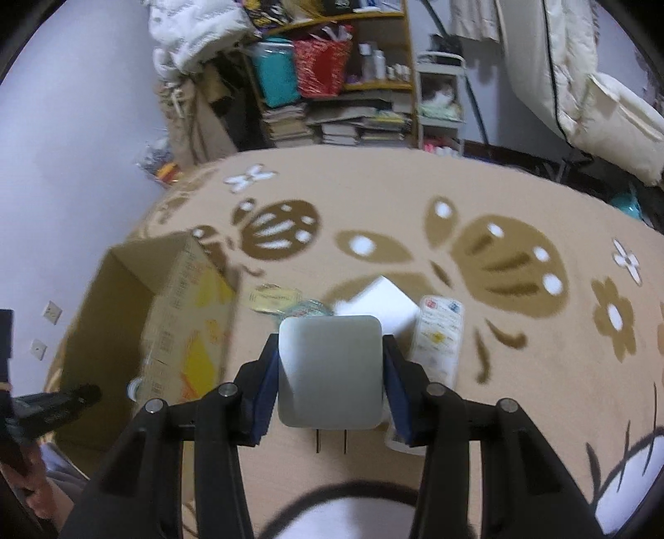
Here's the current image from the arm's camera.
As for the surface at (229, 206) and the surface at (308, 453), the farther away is the surface at (229, 206).
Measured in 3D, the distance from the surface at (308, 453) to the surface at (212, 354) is 131 mm.
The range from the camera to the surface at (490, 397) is 178 mm.
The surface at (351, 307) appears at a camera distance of 232 mm.
